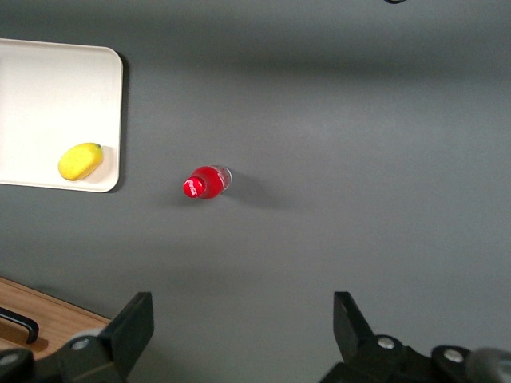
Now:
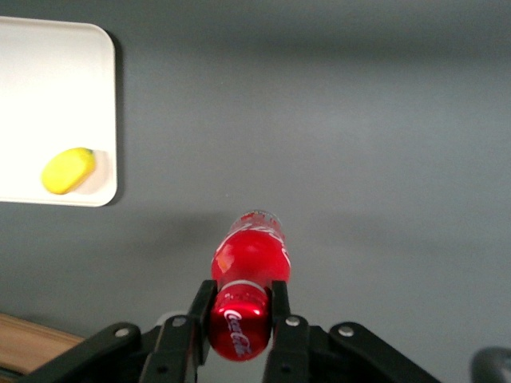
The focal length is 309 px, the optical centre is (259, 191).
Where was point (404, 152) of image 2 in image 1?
[360, 153]
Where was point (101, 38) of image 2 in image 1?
[112, 58]
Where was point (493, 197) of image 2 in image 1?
[441, 195]
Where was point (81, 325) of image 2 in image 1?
[82, 297]
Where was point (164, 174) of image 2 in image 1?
[157, 167]
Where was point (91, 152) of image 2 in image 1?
[99, 146]
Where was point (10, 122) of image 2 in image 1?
[38, 122]
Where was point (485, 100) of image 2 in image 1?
[428, 111]
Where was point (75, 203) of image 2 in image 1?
[84, 190]
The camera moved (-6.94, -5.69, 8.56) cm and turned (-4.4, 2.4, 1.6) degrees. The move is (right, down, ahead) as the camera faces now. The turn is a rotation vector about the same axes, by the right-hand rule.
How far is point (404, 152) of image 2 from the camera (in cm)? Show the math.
Match in image 1: (360, 153)
Lens distortion: small
Without the rotation = (360, 153) rotated by (4.4, -2.4, -1.6) degrees = (346, 127)
Shift in x = 346 - 404 = -58 px
Pixels from centre = 346 - 259 = 87 px
Depth = (focal length * move right - pixels from centre * move ahead) / shift = (309 * (-6.94) - 87 * 8.56) / (-58) = (-2144.46 - 744.72) / (-58) = -2889.18 / (-58) = 49.8 cm
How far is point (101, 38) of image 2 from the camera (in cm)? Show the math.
Match in image 1: (112, 58)
Lens distortion: small
Without the rotation = (112, 58) rotated by (4.4, -2.4, -1.6) degrees = (86, 30)
Shift in x = 86 - 101 = -15 px
Pixels from centre = 86 - 259 = -173 px
Depth = (focal length * move right - pixels from centre * move ahead) / shift = (309 * (-6.94) - (-173) * 8.56) / (-15) = (-2144.46 - (-1480.88)) / (-15) = -663.58 / (-15) = 44.2 cm
